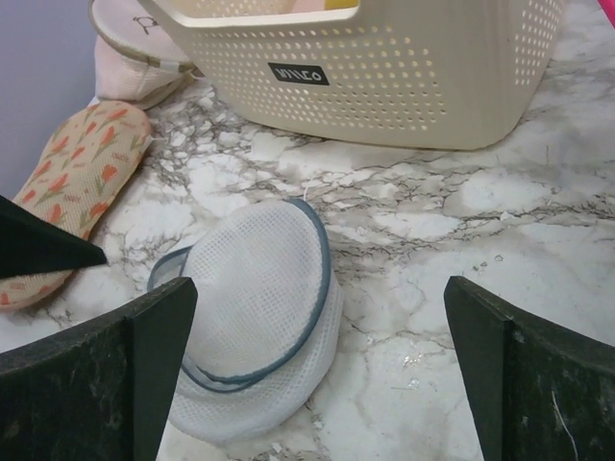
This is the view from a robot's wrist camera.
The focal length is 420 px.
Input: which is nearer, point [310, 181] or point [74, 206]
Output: point [310, 181]
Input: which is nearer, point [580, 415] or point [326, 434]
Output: point [580, 415]
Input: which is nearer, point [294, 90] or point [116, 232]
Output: point [294, 90]
